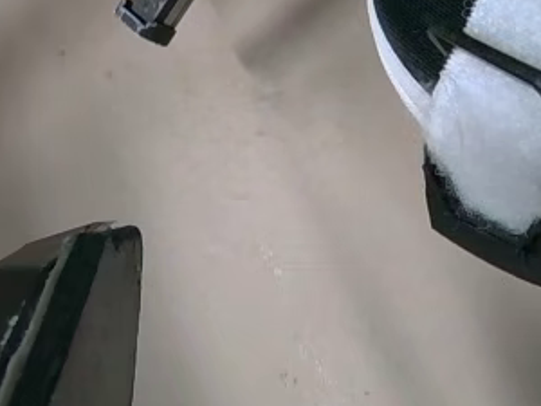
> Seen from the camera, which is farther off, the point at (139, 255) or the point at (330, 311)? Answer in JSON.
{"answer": "point at (330, 311)"}
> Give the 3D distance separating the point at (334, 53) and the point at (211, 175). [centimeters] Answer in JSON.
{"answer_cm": 4.3}
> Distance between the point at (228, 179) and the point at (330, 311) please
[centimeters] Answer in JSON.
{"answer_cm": 4.5}
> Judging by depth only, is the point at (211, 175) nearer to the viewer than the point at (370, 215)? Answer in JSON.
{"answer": false}
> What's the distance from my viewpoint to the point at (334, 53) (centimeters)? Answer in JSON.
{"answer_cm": 17.1}
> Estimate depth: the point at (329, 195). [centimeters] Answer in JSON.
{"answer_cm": 15.6}
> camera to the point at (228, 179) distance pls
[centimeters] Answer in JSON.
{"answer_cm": 17.1}
